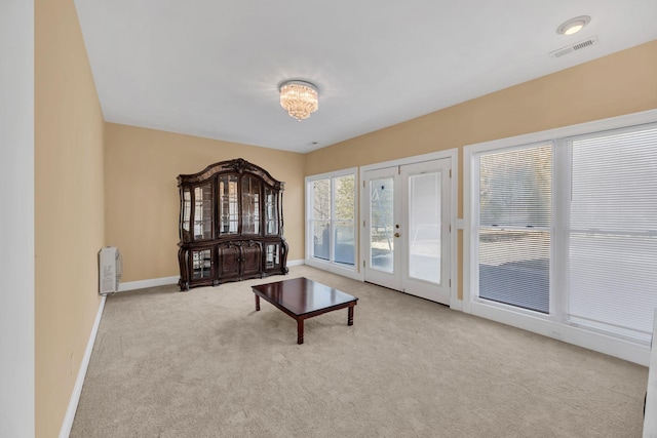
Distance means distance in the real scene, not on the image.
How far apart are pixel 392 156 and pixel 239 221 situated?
2.81 metres

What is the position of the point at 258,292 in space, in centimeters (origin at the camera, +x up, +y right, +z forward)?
(-86, -82, 325)

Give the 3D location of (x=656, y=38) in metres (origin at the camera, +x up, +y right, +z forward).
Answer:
(1.44, 2.61, 2.23)

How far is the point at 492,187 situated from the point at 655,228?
134 cm

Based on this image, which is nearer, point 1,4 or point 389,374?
point 1,4

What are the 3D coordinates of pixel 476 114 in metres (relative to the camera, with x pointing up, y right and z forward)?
(1.25, 1.77, 3.36)

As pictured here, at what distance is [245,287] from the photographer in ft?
14.8

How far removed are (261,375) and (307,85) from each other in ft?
9.01

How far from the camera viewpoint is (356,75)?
2799mm

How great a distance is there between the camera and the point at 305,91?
292 centimetres

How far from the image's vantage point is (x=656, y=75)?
2.24 meters

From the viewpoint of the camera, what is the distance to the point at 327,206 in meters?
5.85

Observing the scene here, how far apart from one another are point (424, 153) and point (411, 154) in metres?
0.23

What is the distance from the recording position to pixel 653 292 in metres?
2.30

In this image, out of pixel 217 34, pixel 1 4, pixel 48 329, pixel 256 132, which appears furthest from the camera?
pixel 256 132

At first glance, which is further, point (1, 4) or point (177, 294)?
point (177, 294)

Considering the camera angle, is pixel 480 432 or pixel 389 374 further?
pixel 389 374

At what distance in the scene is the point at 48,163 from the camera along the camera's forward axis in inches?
53.9

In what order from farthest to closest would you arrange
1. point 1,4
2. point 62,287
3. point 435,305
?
1. point 435,305
2. point 62,287
3. point 1,4

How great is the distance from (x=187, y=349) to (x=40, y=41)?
2366 millimetres

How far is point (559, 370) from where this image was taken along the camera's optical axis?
2229mm

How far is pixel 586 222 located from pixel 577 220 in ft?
0.23

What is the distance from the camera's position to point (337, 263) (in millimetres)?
5652
